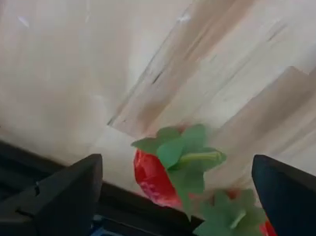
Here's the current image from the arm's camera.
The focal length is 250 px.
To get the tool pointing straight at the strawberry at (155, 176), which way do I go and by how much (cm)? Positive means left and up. [1.0, -0.5]
